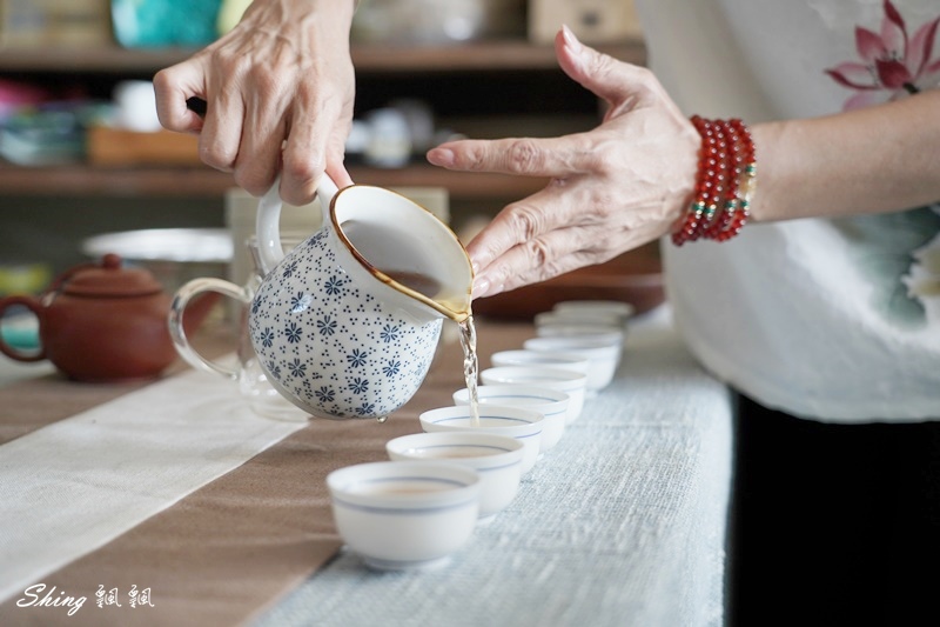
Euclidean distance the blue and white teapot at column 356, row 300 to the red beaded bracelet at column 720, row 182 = 22.7 centimeters
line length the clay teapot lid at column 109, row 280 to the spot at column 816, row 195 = 40.9 centimeters
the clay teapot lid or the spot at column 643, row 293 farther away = the spot at column 643, row 293
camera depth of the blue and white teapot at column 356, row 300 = 69.3 centimeters
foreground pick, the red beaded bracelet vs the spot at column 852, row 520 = the red beaded bracelet
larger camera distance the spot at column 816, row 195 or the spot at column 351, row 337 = the spot at column 816, row 195
